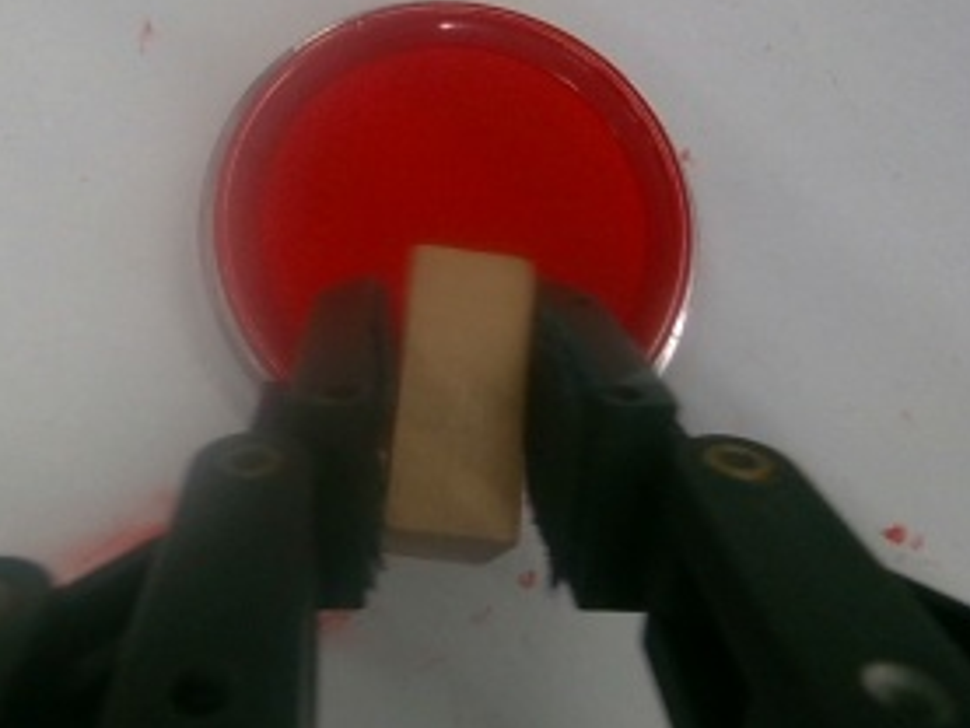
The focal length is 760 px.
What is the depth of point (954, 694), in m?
0.047
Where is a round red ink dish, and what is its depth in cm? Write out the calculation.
Pixel: (442, 127)
Opposite edges: (210, 194), (679, 181)
Size in the image = √((679 − 210)² + (194 − 181)²) = 469 px
Actual size ≈ 7.5 cm
Distance = focal length × actual size / size in the image = 760 × 7.5 / 469 = 12.2 cm
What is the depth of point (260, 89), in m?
0.121
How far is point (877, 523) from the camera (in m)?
0.129
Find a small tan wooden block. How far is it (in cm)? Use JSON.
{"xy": [453, 516], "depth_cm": 8.9}
